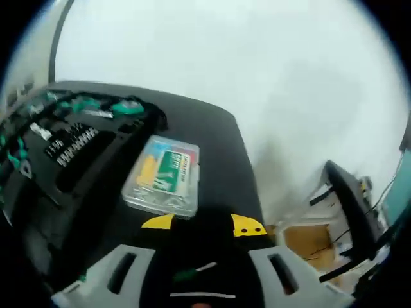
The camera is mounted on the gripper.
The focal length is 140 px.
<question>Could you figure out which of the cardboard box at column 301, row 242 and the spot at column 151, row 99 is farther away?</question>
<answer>cardboard box at column 301, row 242</answer>
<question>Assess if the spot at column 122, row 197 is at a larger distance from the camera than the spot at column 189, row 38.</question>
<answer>no</answer>
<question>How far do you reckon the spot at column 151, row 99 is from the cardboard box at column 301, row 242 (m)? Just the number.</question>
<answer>1.425</answer>
